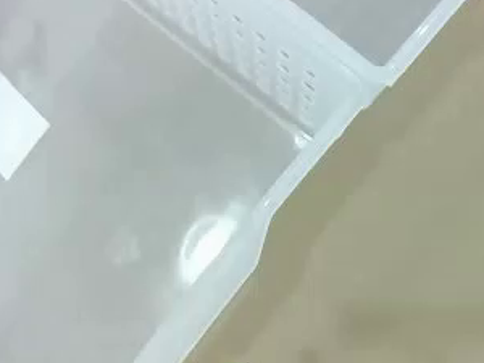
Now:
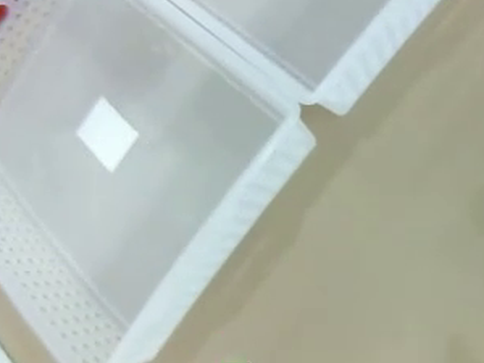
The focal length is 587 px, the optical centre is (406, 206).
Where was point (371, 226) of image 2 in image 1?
[408, 262]
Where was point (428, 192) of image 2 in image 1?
[479, 217]
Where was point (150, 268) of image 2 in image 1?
[75, 326]
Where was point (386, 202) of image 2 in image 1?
[426, 229]
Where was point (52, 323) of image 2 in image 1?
out of view
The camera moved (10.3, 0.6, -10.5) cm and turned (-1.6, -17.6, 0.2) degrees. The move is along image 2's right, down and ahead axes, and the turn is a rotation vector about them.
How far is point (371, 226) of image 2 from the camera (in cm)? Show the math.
Same point in image 1: (408, 262)
Lens distortion: small
With the camera's turn undone = (408, 262) rotated by (1.6, 17.6, -0.2) degrees = (594, 247)
Disparity in x = 594 - 371 = 223 px
Pixels from centre = 594 - 406 = 188 px
Depth = (focal length * move right - pixels from centre * move ahead) / disparity = (587 * 10.3 - 188 * (-10.5)) / 223 = (6046.1 - (-1974)) / 223 = 8020.1 / 223 = 36.0 cm
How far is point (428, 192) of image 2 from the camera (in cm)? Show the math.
Same point in image 1: (479, 217)
Lens distortion: small
With the camera's turn undone = (479, 217) rotated by (1.6, 17.6, -0.2) degrees = (676, 200)
Disparity in x = 676 - 428 = 248 px
Pixels from centre = 676 - 406 = 270 px
Depth = (focal length * move right - pixels from centre * move ahead) / disparity = (587 * 10.3 - 270 * (-10.5)) / 248 = (6046.1 - (-2835)) / 248 = 8881.1 / 248 = 35.8 cm
